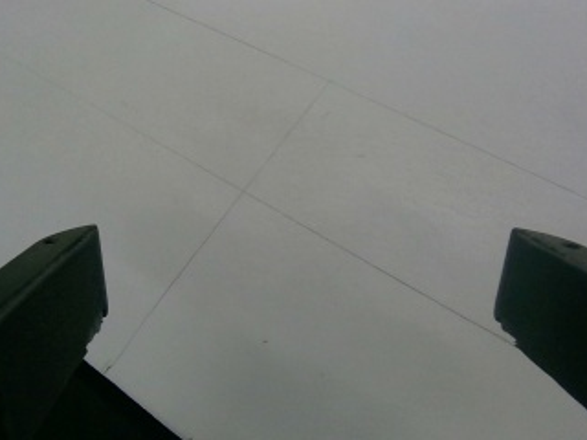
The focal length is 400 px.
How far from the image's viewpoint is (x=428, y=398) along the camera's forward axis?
6.92 inches

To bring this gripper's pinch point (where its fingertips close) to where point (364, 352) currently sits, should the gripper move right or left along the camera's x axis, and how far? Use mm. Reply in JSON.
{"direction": "right", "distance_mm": 32}

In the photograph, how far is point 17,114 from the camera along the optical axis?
227 mm

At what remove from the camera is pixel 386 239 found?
0.675 feet

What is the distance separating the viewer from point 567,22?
281mm

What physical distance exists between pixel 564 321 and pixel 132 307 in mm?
166

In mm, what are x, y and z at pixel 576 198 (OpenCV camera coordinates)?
(149, -11, 222)

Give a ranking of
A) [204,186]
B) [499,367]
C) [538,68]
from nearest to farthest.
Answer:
[499,367]
[204,186]
[538,68]

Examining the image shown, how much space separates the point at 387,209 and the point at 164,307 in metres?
0.123

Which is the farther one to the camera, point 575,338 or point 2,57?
point 2,57

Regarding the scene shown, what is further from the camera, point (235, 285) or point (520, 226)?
point (520, 226)

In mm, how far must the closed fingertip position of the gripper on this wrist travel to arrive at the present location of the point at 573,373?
67

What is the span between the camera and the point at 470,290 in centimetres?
19.7

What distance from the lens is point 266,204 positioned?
21.0cm

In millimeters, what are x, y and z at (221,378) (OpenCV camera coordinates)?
(-32, 70, 173)

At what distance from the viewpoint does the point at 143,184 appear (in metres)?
0.212

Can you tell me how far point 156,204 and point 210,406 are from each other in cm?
10.3

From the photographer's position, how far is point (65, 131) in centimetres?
22.4

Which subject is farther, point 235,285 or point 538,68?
point 538,68

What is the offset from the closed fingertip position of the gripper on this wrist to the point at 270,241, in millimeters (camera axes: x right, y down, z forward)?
(-12, 2, 89)

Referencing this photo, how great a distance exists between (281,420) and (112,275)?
0.104 meters

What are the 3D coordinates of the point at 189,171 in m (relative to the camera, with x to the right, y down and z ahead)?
(-0.058, -0.027, 0.216)

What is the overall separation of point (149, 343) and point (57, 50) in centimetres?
20.6

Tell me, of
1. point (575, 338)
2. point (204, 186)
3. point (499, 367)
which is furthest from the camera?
point (204, 186)

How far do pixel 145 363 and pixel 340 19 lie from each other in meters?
0.245

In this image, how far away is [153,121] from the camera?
22.9 centimetres

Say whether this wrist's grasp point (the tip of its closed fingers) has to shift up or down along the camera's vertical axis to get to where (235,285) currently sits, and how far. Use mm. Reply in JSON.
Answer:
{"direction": "down", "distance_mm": 23}
